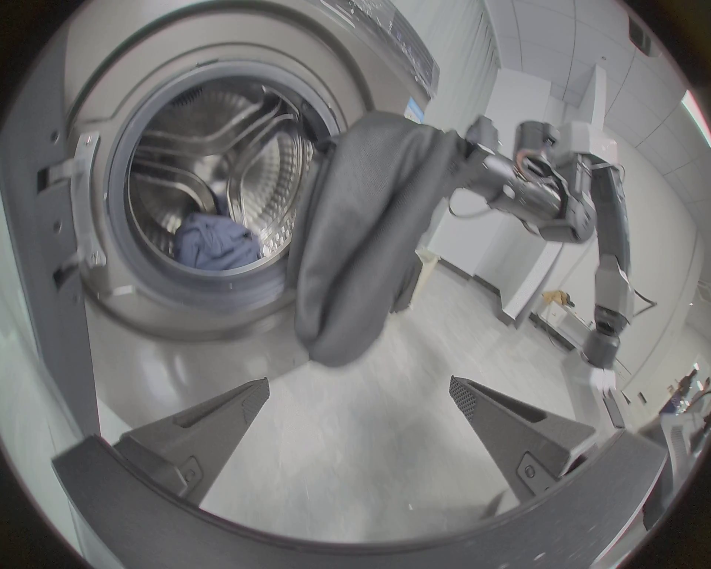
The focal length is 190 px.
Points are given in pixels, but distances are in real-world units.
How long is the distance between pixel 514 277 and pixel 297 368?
2232 millimetres

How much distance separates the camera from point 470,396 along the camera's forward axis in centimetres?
7.5

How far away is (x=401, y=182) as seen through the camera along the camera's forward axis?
0.563 ft

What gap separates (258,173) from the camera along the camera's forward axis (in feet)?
1.449

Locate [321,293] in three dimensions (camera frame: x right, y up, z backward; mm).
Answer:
(-36, -11, -203)

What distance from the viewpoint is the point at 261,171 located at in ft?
1.468

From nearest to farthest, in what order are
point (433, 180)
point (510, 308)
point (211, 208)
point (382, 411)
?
point (433, 180), point (211, 208), point (382, 411), point (510, 308)

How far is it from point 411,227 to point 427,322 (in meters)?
1.003

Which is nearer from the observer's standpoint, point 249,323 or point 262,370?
point 249,323

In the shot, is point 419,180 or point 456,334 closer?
point 419,180

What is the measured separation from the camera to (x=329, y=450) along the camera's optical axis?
370mm

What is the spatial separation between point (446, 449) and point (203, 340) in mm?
690

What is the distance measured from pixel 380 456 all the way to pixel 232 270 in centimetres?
55.1

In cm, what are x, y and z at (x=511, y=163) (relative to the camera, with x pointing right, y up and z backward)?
(17.0, 13.1, -15.2)

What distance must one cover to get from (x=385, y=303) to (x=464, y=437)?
2.162ft

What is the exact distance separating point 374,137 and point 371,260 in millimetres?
122

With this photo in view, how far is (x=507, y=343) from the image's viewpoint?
3.913ft

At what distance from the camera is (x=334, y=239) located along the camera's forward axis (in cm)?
18.5

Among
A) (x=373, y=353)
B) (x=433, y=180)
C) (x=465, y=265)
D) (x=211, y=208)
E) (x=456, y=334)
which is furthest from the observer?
(x=465, y=265)

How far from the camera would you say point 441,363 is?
786 mm

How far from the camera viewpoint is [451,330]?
1.083 metres

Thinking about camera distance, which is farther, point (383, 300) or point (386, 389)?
point (386, 389)

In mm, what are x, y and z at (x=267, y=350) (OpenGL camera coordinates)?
(-187, -144, -376)
